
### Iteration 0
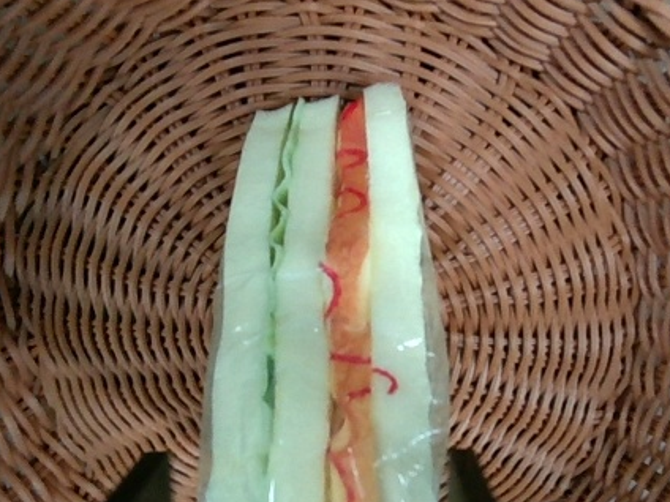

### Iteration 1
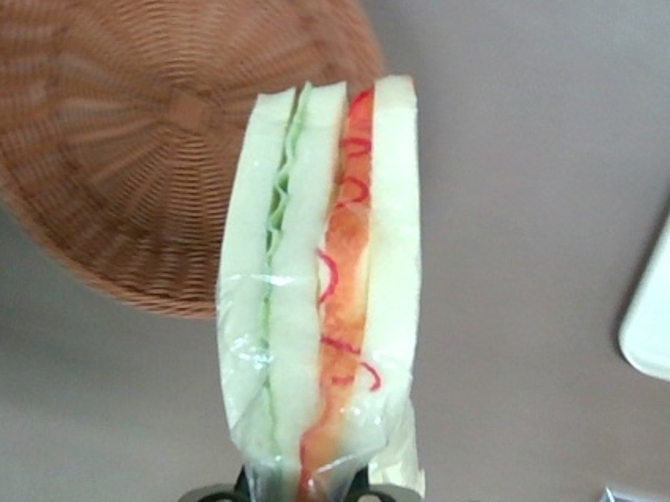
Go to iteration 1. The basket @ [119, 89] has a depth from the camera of 47.1 cm.
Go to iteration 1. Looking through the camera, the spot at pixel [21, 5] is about 42.7 cm away.
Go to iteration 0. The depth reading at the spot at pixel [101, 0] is 17.8 cm.
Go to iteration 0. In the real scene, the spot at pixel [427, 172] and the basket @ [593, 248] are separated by 6.3 cm, point to point.
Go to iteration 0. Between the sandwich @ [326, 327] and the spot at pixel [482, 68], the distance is 10.6 cm.
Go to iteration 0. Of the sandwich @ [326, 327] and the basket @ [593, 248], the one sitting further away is the basket.
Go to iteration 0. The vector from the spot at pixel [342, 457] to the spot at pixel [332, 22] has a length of 13.3 cm.
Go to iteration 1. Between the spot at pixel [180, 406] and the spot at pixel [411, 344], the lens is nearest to the spot at pixel [411, 344].
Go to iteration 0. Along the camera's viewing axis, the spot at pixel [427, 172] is 20.4 cm out.
